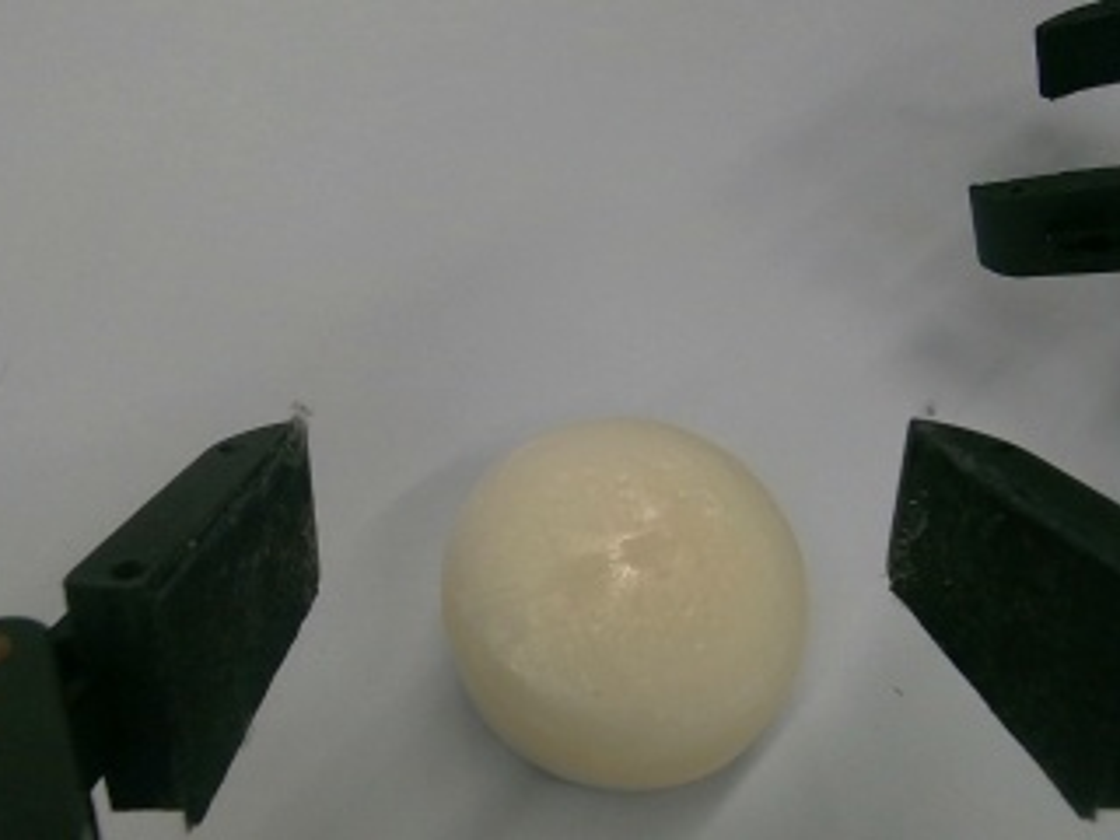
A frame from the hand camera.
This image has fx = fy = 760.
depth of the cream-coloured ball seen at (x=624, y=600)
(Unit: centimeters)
12.6 cm
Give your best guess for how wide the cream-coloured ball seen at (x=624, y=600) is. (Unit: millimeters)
64 mm
